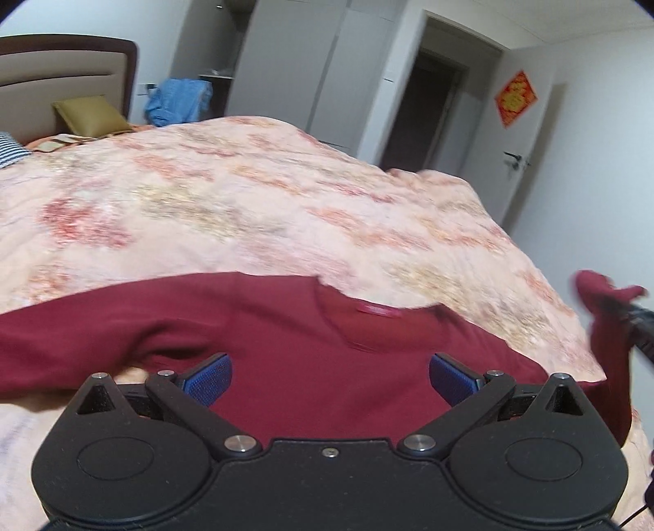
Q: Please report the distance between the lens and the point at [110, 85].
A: 118.6 centimetres from the camera.
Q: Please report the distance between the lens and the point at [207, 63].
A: 235.4 centimetres from the camera.
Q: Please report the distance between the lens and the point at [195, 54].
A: 209.8 centimetres from the camera.
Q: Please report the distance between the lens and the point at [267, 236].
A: 49.1 centimetres from the camera.
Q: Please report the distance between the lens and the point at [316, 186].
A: 85.4 centimetres from the camera.
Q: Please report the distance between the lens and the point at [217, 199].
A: 56.5 centimetres from the camera.
